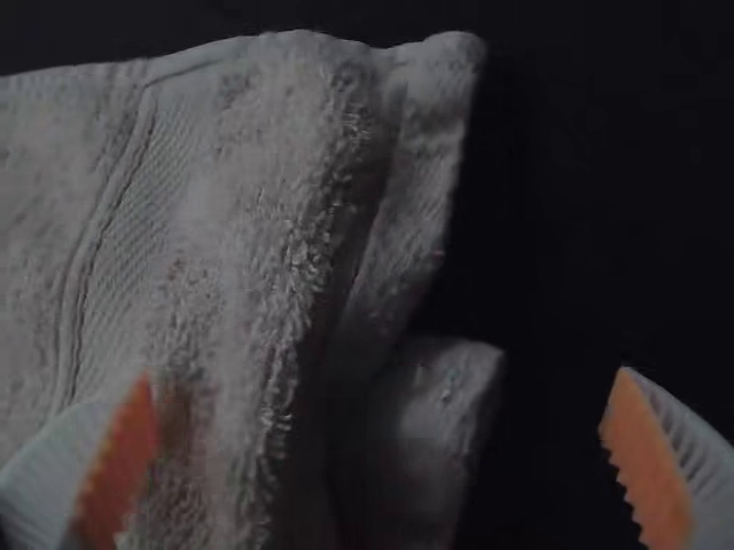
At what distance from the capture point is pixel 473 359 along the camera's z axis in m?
0.10

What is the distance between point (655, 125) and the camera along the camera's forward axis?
0.12 m

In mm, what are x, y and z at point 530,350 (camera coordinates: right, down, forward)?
(30, 12, 119)

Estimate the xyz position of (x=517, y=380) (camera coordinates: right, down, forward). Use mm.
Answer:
(27, 18, 119)

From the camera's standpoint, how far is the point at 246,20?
0.486ft

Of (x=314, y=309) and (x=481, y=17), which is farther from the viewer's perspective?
(x=481, y=17)

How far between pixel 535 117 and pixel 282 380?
2.97 inches

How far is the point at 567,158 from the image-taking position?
12.2 cm

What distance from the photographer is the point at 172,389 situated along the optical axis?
0.11 m

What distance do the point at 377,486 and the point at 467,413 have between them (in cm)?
1.9

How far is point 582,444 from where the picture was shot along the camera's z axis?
113mm

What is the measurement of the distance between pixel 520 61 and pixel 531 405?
0.240ft

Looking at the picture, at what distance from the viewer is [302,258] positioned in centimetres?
9.9

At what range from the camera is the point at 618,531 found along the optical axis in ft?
0.35

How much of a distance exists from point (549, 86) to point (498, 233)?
0.04 metres

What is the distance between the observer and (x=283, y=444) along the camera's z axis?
9.2 cm

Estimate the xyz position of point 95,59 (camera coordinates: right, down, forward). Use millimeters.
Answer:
(-85, -70, 162)

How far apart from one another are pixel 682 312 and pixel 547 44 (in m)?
0.07
